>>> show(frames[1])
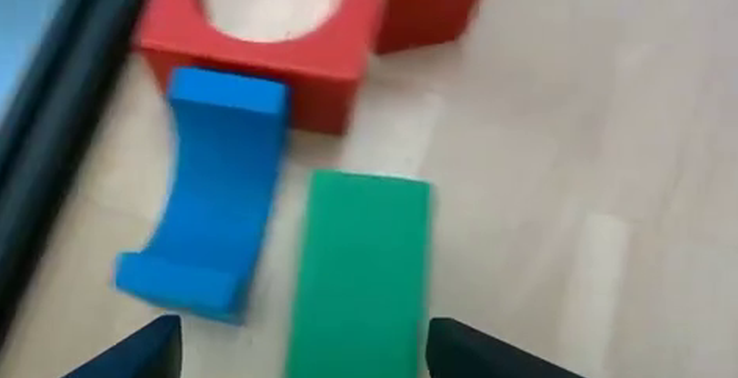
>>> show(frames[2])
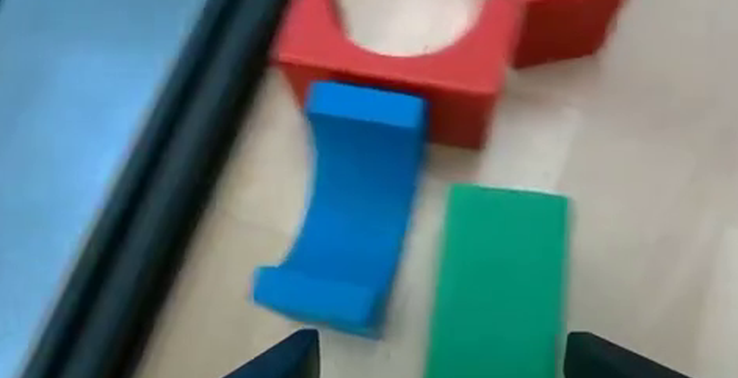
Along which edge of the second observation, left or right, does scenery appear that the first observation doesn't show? Left
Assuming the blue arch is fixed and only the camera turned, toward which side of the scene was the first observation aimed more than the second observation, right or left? Right
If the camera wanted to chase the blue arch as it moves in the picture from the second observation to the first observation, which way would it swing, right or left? Left
